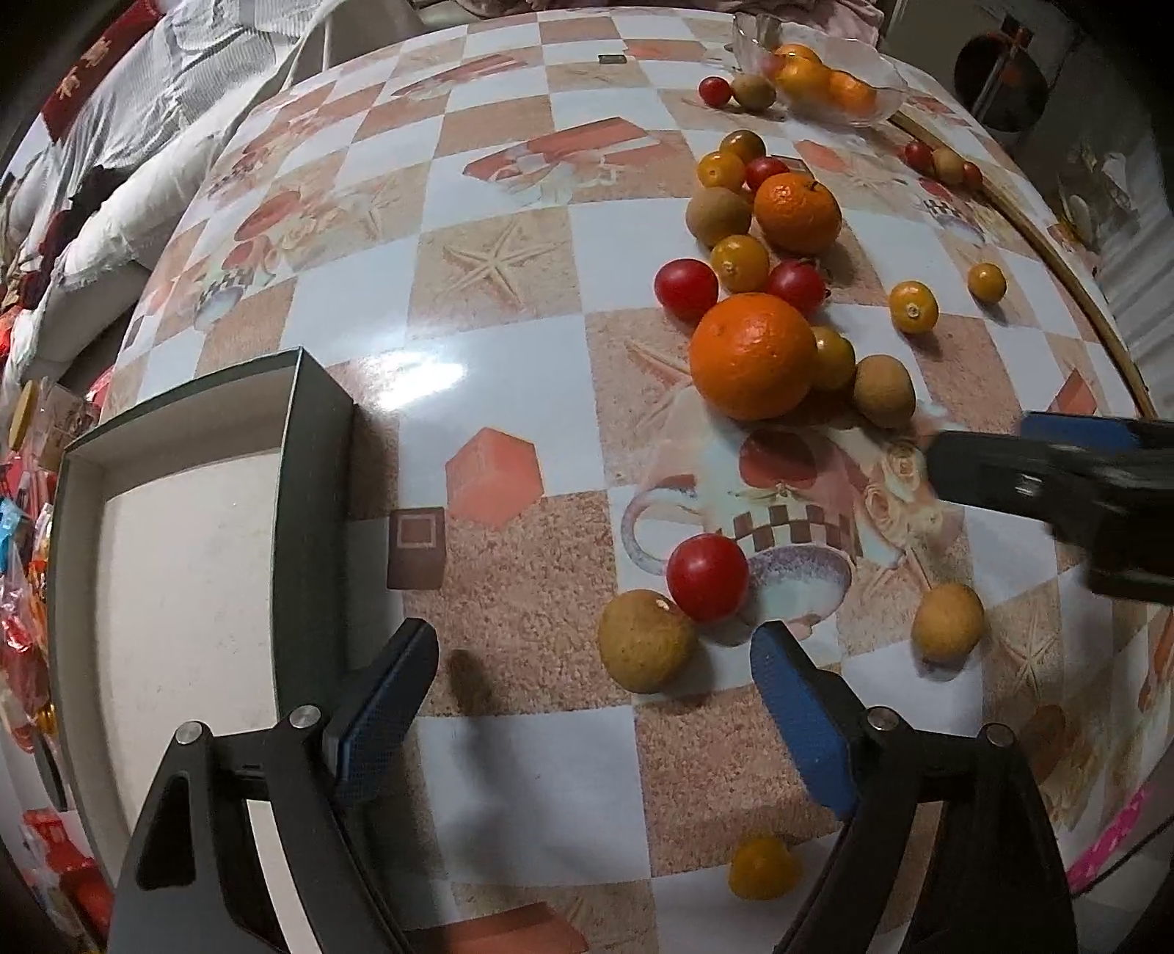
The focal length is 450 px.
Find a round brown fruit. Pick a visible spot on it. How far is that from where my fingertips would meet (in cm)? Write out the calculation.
Where the fingertips would meet: at (590, 619), depth ≈ 13.1 cm
Round brown fruit: at (646, 637), depth ≈ 10.3 cm
Forward = object depth - fingertip depth = 10.3 - 13.1 = -2.8 cm
Right of the fingertips ≈ 1.3 cm
Down from the fingertips ≈ -0.3 cm
Distance = √(forward² + right² + down²) = √((-2.8)² + 1.3² + (-0.3)²) = 3.1 cm
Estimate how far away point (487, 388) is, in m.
0.143
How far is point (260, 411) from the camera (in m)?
0.134
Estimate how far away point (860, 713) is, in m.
0.066
